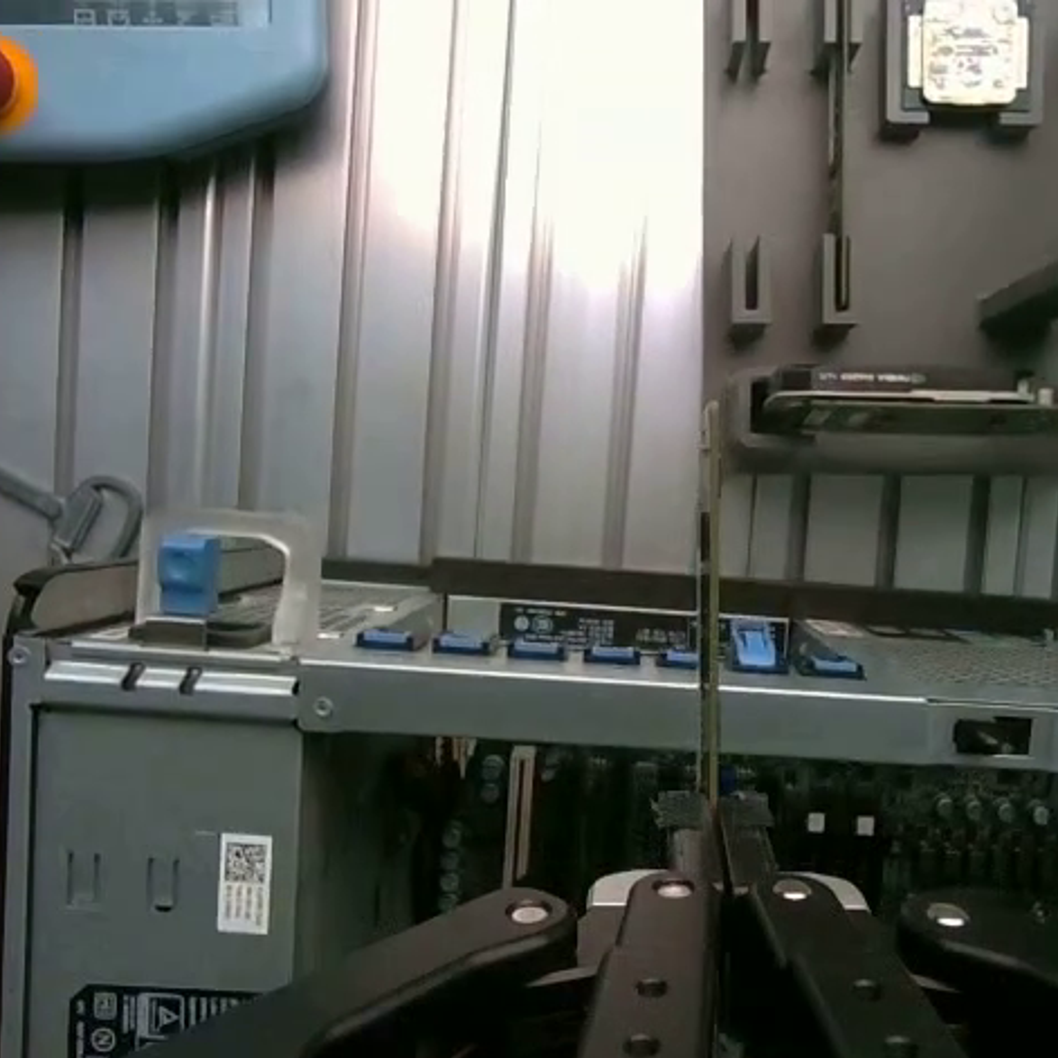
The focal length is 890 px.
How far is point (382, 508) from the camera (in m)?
0.38
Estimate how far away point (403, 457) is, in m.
0.38
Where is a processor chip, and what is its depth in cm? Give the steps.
Pixel: (967, 43)
Edge pixels: (910, 53), (1027, 53)
Span in the image = 1027 - 910 = 117 px
True span ≈ 4.8 cm
Depth = focal length × true span / span in the image = 890 × 4.8 / 117 = 36.5 cm
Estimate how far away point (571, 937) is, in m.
0.10
